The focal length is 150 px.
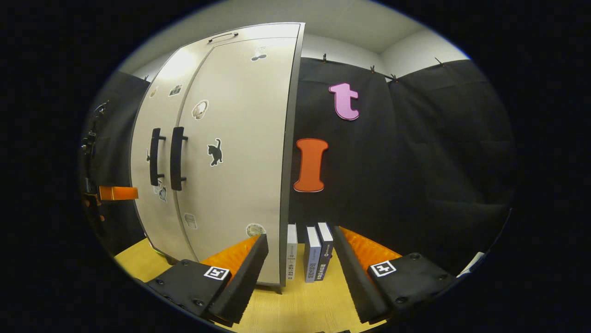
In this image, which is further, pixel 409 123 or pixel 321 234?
pixel 409 123

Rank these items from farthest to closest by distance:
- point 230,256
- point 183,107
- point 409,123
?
point 409,123, point 183,107, point 230,256

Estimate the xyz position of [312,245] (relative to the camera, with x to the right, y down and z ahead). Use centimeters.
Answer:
(5.0, 26.8, 40.8)

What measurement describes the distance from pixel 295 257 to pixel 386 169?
77.3 centimetres

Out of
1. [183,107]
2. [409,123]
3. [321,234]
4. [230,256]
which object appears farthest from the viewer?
[409,123]

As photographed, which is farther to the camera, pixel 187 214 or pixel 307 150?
pixel 307 150

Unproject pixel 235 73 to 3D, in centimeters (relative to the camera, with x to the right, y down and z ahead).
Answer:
(-14.2, -25.3, 25.1)

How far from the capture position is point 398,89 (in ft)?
2.386

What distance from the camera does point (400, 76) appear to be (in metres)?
0.722

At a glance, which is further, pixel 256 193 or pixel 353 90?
pixel 353 90

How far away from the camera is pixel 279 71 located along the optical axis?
26.3 cm

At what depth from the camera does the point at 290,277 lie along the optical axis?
458mm

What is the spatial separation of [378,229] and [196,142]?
1.092 meters

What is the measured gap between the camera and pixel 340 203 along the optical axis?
0.831 metres

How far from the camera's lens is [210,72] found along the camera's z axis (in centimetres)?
24.4

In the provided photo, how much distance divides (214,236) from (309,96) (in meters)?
0.913

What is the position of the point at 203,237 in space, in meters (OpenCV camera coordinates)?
(-0.231, 0.190, 0.276)

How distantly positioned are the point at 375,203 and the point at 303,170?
520 millimetres

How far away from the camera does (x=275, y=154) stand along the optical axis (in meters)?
0.276

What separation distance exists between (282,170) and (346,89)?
2.888ft

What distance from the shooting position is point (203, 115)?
9.87 inches

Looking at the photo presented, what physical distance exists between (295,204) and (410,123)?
93.2 centimetres

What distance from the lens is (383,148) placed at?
0.811m
